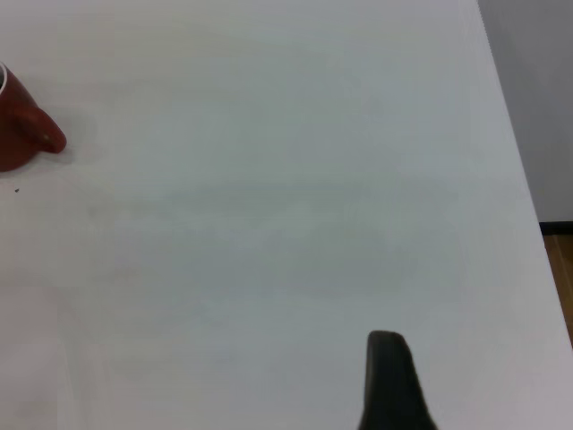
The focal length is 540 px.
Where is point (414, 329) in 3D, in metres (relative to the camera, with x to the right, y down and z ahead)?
(0.095, 0.079, 0.394)

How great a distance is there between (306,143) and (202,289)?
0.155 metres

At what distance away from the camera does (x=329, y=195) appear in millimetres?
443

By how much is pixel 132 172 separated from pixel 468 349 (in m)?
0.291

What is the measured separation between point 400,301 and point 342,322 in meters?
0.047

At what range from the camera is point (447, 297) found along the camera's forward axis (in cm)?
40.6

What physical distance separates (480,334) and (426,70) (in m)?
0.250

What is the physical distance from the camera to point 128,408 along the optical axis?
1.184 ft

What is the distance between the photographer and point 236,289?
40.2 cm

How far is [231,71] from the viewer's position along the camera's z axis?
19.69 inches

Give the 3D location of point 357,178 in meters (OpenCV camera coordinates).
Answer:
(0.063, -0.034, 0.451)

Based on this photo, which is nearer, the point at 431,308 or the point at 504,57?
the point at 431,308

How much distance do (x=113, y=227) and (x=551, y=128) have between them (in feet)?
2.441

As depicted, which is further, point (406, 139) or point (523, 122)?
point (523, 122)

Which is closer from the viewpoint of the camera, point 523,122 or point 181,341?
point 181,341

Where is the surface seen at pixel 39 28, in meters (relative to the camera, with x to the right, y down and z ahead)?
(-0.227, -0.180, 0.515)

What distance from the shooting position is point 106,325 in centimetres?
38.6

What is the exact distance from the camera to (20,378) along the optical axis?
1.204ft

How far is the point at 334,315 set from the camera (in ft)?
1.299

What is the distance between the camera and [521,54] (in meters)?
0.723

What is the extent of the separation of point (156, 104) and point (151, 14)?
111 mm
